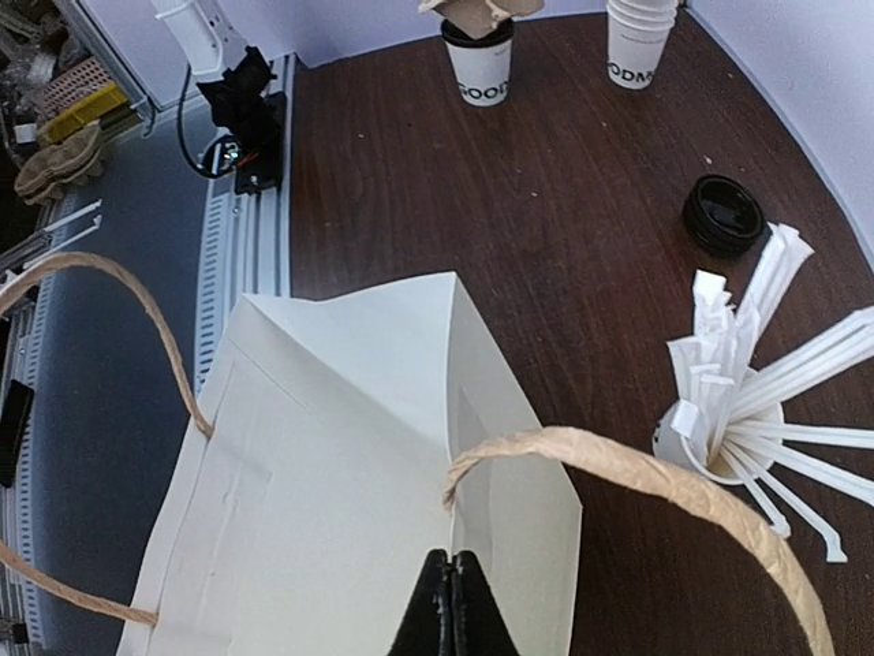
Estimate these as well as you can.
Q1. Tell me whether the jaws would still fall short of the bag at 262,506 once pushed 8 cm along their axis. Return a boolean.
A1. false

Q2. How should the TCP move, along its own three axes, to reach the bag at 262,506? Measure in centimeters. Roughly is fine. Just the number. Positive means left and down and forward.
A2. 7, 4, 5

